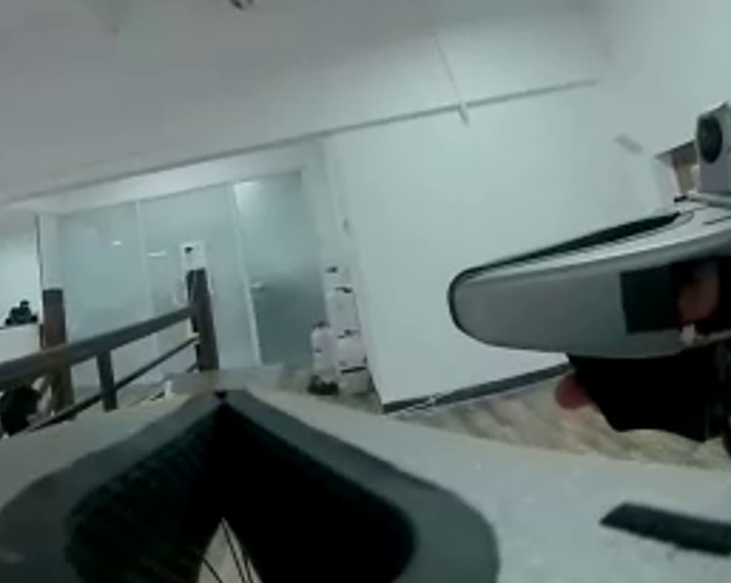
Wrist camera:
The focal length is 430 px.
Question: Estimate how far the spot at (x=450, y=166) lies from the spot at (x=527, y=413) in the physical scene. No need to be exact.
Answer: ~1.9 m

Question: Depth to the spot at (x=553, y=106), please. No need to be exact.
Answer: It's roughly 3.5 m from the lens.

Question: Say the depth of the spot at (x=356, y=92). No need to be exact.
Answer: It's about 3.2 m away.

